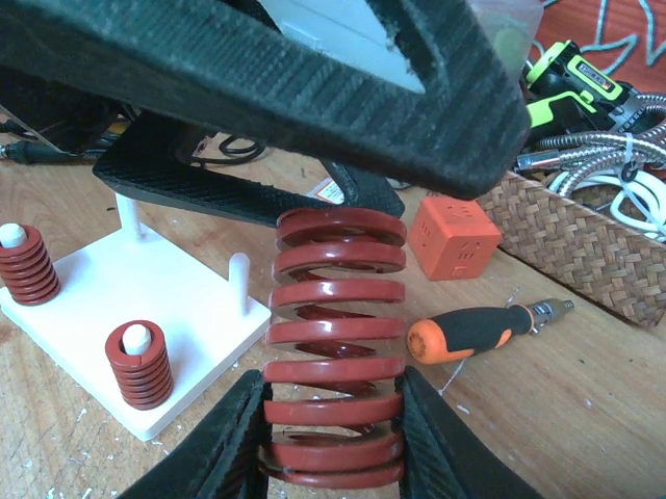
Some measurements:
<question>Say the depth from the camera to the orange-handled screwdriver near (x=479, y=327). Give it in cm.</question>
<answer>approx. 31.3 cm</answer>
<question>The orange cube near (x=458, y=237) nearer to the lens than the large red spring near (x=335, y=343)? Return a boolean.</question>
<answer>false</answer>
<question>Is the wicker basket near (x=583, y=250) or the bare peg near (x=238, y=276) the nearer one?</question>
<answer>the bare peg</answer>
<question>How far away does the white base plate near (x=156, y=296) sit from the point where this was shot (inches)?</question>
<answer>approx. 12.1 in</answer>
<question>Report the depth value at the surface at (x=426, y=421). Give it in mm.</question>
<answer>approx. 66 mm</answer>
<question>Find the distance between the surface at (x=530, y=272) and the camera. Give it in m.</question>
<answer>approx. 0.430 m</answer>
